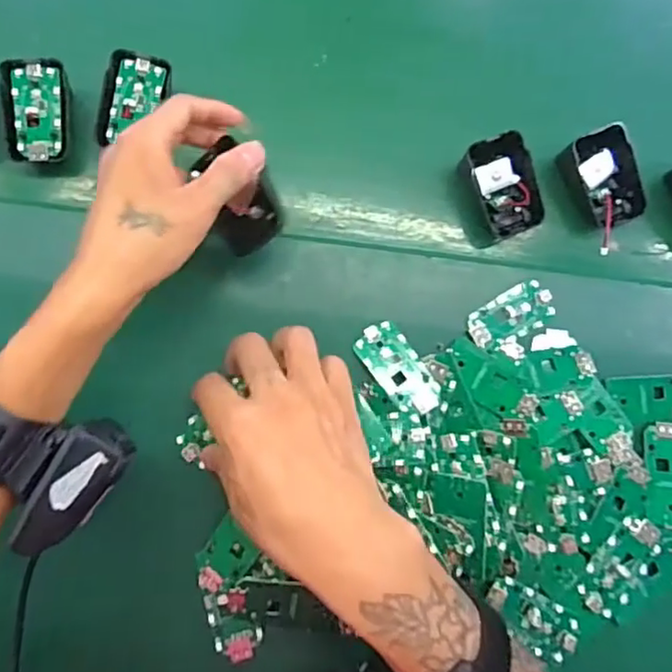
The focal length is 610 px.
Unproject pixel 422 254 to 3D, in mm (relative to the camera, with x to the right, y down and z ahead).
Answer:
(60, -60, 425)

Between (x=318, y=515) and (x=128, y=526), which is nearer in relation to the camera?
(x=318, y=515)

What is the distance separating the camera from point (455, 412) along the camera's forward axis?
41.6 cm

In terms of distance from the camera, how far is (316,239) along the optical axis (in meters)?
0.41

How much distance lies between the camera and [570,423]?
1.360 ft

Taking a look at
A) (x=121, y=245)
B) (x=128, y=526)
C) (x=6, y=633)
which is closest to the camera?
(x=121, y=245)

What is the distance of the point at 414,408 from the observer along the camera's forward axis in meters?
0.40

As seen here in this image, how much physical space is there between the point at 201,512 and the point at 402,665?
0.538 ft

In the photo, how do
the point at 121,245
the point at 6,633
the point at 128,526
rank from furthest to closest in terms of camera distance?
the point at 128,526, the point at 6,633, the point at 121,245

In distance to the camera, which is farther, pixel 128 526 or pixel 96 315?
pixel 128 526

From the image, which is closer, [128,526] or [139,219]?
[139,219]

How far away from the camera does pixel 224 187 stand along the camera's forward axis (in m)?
0.33

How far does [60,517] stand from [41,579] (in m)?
0.09

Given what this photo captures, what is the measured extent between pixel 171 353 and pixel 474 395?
20.6cm

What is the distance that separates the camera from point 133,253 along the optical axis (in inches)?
12.11

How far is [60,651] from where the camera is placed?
380 mm

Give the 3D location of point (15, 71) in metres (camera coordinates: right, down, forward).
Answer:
(-0.219, -0.181, 0.381)

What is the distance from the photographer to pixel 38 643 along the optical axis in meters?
0.38

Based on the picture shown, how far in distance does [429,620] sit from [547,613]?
0.441 ft

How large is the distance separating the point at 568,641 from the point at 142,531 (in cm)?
27.2

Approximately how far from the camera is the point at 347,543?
31.8 centimetres

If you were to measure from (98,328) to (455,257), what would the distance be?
0.802 ft

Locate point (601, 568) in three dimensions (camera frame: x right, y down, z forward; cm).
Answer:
(16.6, 14.0, 42.5)
